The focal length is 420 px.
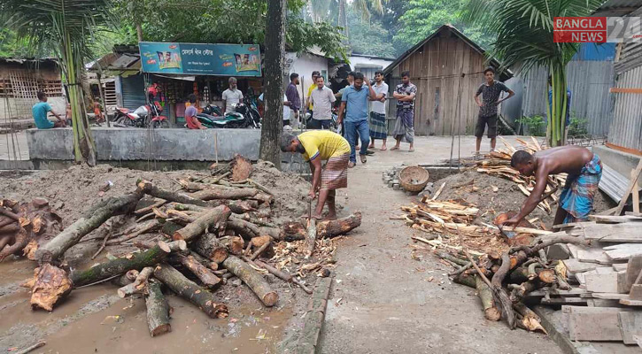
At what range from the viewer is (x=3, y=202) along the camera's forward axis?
5570 mm

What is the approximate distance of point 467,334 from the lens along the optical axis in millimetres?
3637

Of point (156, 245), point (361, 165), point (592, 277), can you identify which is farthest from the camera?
point (361, 165)

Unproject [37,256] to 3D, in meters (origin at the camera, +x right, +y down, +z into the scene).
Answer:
(-3.00, 0.84, 4.45)

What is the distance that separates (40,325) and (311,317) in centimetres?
249

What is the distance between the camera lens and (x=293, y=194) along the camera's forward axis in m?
6.94

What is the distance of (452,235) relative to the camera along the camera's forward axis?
19.3 feet

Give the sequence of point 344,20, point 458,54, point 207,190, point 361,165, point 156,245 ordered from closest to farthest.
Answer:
1. point 156,245
2. point 207,190
3. point 361,165
4. point 458,54
5. point 344,20

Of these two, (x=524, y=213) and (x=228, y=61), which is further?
(x=228, y=61)

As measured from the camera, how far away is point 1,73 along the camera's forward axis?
1861 cm

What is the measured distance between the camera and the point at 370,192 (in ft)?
26.8

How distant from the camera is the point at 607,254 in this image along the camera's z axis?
3.71 m

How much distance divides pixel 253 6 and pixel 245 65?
2.27 meters

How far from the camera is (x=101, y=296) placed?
437 centimetres

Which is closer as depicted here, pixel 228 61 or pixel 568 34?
pixel 568 34

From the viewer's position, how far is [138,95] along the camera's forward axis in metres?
16.8

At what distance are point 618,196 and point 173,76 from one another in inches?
483

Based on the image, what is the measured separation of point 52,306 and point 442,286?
3927 millimetres

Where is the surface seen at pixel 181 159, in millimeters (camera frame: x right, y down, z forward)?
(-3223, -400, 9750)

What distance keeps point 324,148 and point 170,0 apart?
27.0 feet

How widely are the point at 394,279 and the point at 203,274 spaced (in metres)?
2.07

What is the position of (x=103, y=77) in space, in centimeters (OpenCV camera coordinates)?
(-1062, -486, 2050)

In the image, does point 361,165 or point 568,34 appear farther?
point 361,165
